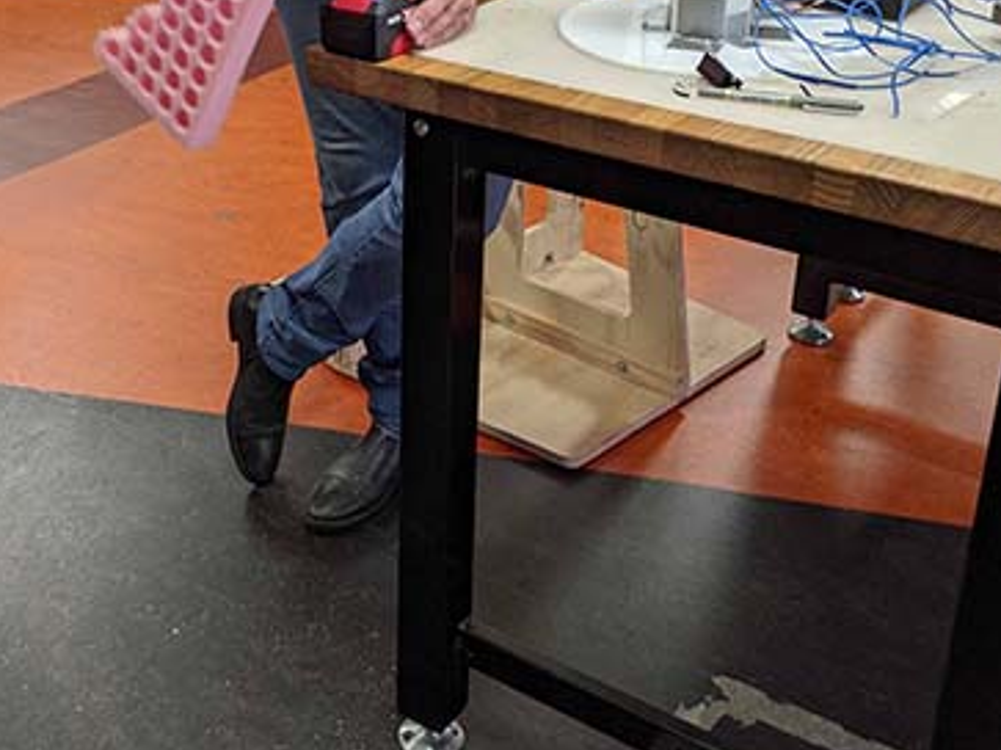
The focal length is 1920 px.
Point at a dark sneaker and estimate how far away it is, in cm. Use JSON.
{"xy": [255, 395], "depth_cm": 247.7}
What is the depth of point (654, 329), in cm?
268.6
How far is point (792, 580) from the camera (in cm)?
232.9
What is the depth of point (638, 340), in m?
2.711
